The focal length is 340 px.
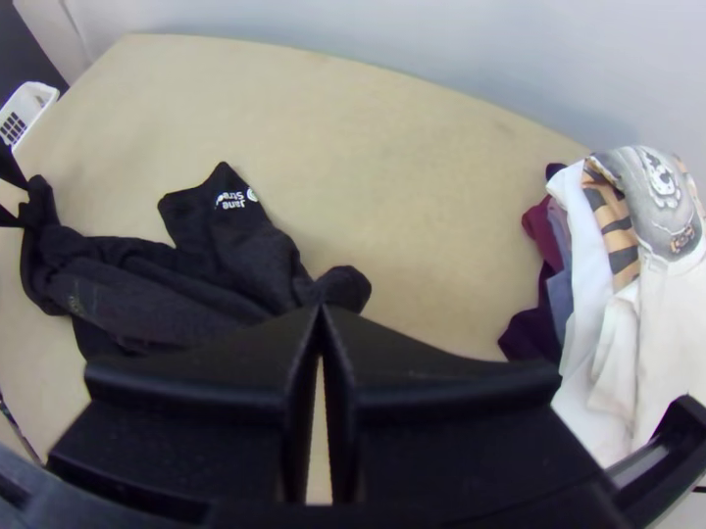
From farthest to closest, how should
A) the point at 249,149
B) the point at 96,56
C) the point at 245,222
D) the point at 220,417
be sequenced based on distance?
the point at 96,56, the point at 249,149, the point at 245,222, the point at 220,417

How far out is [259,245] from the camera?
315mm

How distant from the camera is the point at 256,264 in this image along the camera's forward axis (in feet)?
1.009

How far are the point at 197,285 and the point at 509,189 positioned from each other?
364 mm

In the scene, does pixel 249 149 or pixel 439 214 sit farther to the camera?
pixel 249 149

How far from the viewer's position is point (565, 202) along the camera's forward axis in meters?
0.255

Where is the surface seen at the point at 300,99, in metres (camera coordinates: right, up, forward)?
(-0.071, 0.229, 0.425)

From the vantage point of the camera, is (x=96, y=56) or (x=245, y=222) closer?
(x=245, y=222)

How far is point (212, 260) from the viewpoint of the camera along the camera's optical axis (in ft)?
1.092

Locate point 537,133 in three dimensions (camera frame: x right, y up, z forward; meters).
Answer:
(0.265, 0.174, 0.397)

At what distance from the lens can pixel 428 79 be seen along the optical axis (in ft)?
1.567

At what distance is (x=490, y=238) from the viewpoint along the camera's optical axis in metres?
0.347

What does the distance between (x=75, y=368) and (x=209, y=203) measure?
0.279 m

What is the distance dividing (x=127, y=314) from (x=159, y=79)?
1.470ft

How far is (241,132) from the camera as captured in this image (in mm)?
407

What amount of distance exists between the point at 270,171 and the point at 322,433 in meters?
0.295

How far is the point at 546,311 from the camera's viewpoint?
0.297 meters

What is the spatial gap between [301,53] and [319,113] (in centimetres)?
15.6

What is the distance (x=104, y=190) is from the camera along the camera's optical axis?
38.5cm

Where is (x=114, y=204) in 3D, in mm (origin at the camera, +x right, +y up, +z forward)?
(-330, 75, 377)

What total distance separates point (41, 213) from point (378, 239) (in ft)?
1.661

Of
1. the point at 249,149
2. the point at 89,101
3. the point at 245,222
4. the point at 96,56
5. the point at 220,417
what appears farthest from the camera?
the point at 96,56

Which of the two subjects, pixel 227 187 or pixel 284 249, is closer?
pixel 284 249
